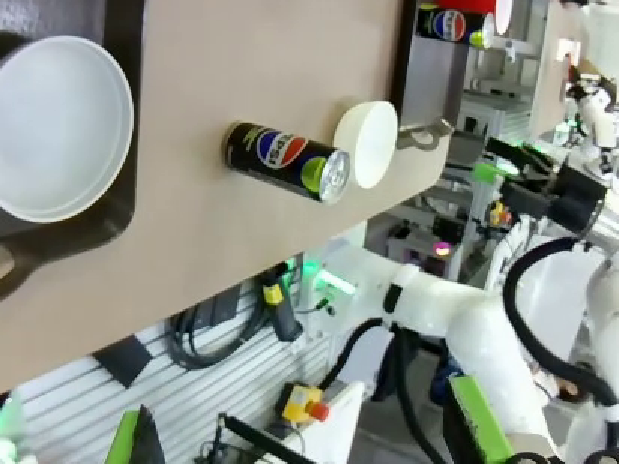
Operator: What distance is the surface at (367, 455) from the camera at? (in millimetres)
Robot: approx. 2676 millimetres
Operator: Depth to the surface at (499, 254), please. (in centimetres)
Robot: approx. 199.6 centimetres
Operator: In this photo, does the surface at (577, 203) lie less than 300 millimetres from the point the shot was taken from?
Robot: no
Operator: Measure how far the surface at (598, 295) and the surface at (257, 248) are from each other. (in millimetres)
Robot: approx. 420 millimetres
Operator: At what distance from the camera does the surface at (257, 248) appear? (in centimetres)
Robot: approx. 59.9 centimetres
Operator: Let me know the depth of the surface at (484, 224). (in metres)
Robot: approx. 2.087 metres
